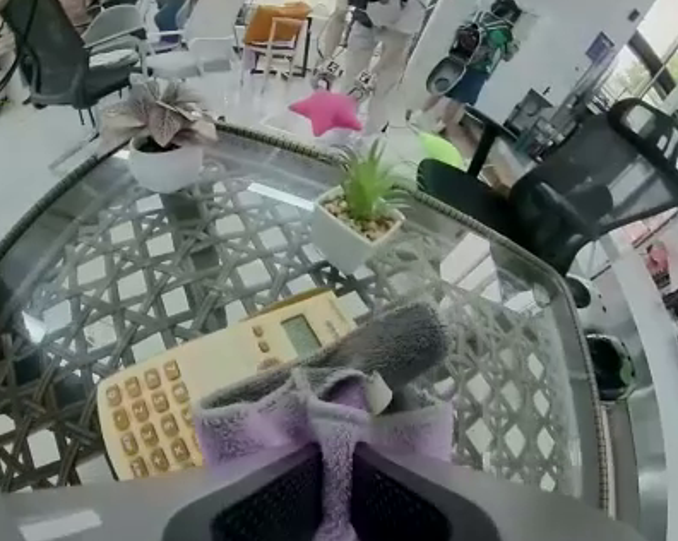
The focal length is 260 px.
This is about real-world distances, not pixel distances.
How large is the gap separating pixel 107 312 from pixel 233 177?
0.561ft

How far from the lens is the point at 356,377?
0.331 feet

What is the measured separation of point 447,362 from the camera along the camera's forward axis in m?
0.193

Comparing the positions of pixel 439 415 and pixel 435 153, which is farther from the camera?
pixel 435 153

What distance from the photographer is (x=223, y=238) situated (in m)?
0.203

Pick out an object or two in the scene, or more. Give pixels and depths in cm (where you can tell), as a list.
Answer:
- cloth (326,406)
- calculator (194,382): 10.8 cm

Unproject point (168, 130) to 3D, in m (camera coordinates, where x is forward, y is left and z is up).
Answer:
(0.150, 0.112, 0.098)

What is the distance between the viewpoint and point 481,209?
2.771 ft

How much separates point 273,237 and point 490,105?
414.0 centimetres

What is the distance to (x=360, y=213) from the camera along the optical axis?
0.573 ft

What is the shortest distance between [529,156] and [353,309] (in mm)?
4290

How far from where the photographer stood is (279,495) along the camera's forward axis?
6.0cm

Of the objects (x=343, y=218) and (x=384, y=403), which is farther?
(x=343, y=218)

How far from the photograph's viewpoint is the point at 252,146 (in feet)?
0.949

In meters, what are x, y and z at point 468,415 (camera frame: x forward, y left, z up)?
(0.167, -0.103, -0.110)

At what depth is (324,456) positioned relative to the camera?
0.082 meters

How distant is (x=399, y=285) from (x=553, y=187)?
3.252 ft
